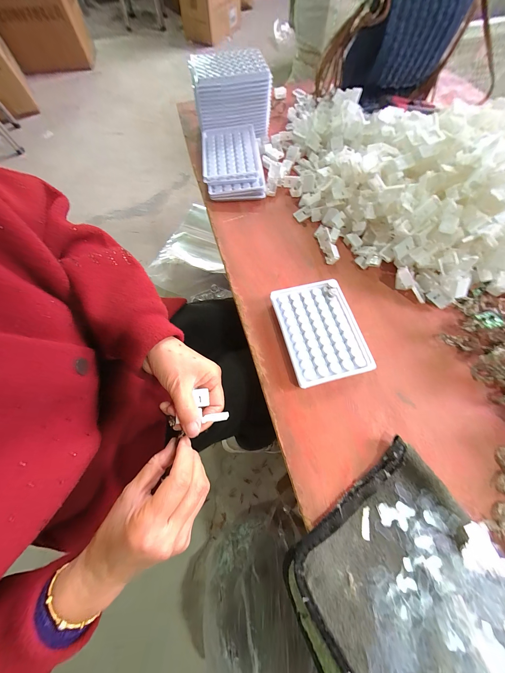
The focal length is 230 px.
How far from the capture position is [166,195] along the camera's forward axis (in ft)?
3.597

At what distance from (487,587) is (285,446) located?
0.649ft

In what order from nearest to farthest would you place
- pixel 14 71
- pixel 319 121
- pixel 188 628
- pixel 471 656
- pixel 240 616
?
pixel 471 656, pixel 319 121, pixel 240 616, pixel 188 628, pixel 14 71

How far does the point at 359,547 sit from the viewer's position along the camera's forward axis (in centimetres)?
21.0

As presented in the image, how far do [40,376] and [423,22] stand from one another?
29.48 inches

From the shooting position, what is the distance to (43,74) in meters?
1.297

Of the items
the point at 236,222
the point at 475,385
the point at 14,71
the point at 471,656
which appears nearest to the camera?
the point at 471,656

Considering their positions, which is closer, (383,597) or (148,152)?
(383,597)

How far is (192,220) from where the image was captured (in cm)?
84.4

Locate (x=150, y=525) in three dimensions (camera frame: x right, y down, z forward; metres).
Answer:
(-0.079, 0.147, 0.175)

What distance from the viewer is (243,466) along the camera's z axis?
714 millimetres

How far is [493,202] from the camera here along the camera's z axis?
0.273 metres

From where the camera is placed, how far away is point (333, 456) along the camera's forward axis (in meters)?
0.247

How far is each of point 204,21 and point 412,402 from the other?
2.235m

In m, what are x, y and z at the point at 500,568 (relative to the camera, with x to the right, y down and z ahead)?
(0.218, 0.204, 0.199)

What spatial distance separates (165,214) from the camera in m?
1.063

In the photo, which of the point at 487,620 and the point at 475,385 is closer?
the point at 487,620

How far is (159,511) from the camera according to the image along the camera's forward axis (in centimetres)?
18.1

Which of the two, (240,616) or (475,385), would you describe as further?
(240,616)

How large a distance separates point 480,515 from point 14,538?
41.2 centimetres

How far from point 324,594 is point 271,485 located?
540mm

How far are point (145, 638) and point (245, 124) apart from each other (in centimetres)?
117.1

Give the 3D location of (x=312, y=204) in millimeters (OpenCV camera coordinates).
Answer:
(99, -217, 371)
